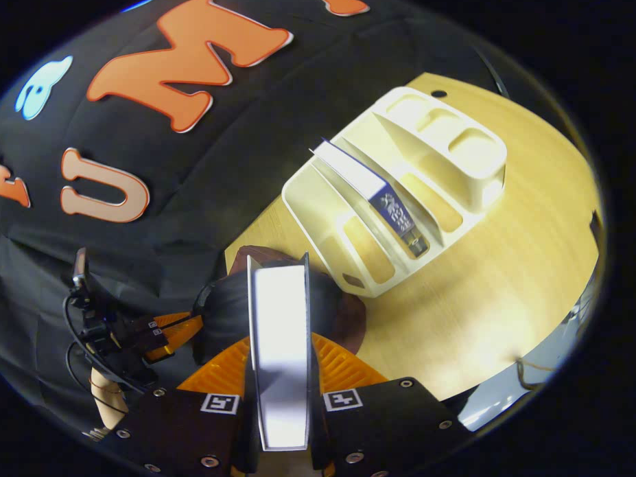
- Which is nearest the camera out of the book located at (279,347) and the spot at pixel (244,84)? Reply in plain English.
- Out of the book located at (279,347) and the spot at pixel (244,84), closest to the camera is the book located at (279,347).
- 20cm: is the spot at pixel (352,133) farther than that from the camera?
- Yes
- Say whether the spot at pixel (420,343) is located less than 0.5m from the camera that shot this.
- Yes
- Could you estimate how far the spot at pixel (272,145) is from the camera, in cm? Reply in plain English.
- The z-distance from the camera to the spot at pixel (272,145) is 53.5cm.
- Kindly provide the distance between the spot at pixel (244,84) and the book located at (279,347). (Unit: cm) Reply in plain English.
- Taking depth into account, the spot at pixel (244,84) and the book located at (279,347) are 52.6cm apart.
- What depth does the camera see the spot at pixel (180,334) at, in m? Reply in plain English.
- Along the camera's viewing axis, the spot at pixel (180,334) is 0.279m out.
